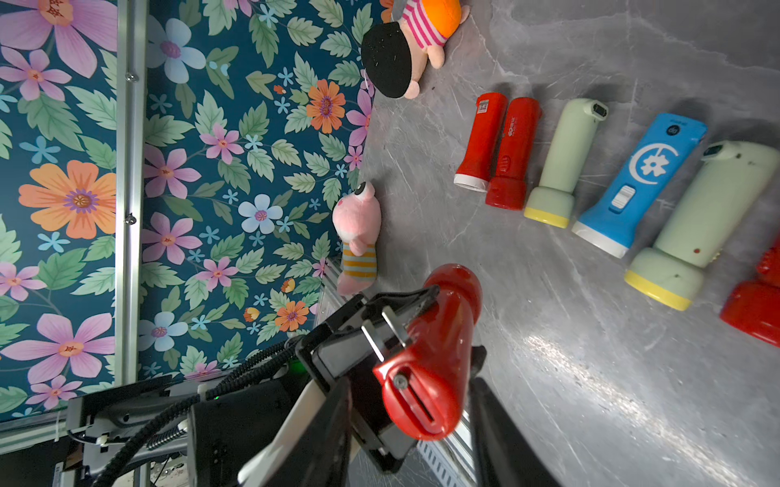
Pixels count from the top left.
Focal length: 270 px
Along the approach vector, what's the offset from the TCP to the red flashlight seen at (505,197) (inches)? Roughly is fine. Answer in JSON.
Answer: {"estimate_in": 10}
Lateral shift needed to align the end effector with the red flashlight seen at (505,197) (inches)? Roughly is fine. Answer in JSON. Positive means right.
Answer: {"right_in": 5}
